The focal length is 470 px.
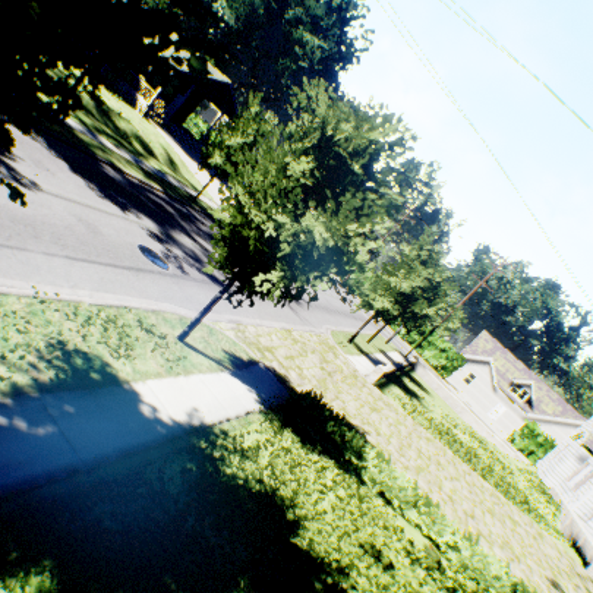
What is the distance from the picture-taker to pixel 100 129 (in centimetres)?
2256

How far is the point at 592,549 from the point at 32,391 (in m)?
22.6

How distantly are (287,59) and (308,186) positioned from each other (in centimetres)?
7802

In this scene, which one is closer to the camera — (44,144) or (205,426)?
(205,426)

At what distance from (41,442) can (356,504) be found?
6.58 metres

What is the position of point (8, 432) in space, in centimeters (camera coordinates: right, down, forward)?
(-320, 150, 500)

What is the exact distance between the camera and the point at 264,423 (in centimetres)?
1011

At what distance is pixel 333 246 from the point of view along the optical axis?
8808 millimetres

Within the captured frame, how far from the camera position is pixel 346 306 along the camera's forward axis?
4085cm

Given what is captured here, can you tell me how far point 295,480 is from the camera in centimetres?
880

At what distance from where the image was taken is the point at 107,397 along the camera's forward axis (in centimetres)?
677

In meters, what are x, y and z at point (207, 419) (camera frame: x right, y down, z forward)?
(-1.64, 2.22, 8.42)

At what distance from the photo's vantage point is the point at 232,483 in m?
7.31

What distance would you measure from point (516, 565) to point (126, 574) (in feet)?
40.9

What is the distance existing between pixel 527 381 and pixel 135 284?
197 ft

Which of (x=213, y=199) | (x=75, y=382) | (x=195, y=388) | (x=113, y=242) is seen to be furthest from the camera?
(x=213, y=199)

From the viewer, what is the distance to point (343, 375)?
19432 mm

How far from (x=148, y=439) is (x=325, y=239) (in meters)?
4.52

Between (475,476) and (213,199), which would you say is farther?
(213,199)

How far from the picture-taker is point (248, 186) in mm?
8603

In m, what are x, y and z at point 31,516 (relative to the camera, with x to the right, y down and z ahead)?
(-2.65, 2.19, 4.52)

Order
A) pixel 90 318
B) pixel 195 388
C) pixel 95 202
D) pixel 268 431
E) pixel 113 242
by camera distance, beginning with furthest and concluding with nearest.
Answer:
pixel 95 202 → pixel 113 242 → pixel 268 431 → pixel 195 388 → pixel 90 318

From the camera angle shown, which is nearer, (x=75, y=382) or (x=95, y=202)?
(x=75, y=382)
